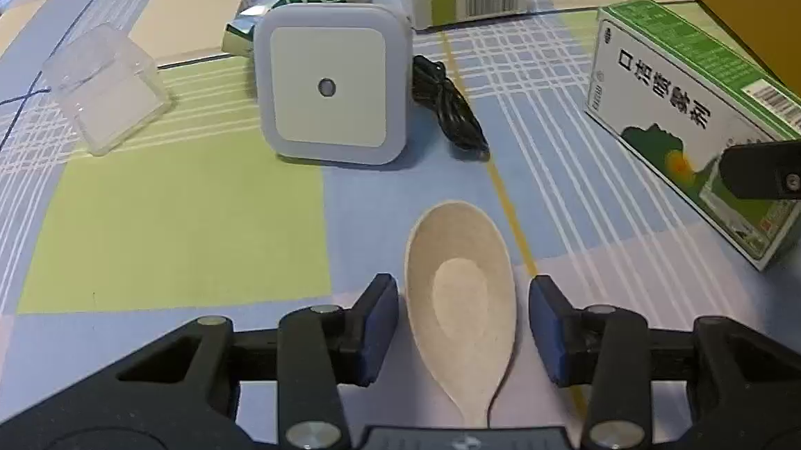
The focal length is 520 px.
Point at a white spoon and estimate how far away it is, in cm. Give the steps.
Position in the image: (462, 307)
Endpoints: (409, 320), (516, 309)
Size in pixels = sqrt((516 - 409)^2 + (320 - 309)^2) = 108 px
Actual size ≈ 3.2 cm
Depth = focal length * actual size / size in pixels = 520 * 3.2 / 108 = 15.4 cm
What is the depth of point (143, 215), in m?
0.196
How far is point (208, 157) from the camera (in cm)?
22.1
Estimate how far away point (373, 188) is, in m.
0.209
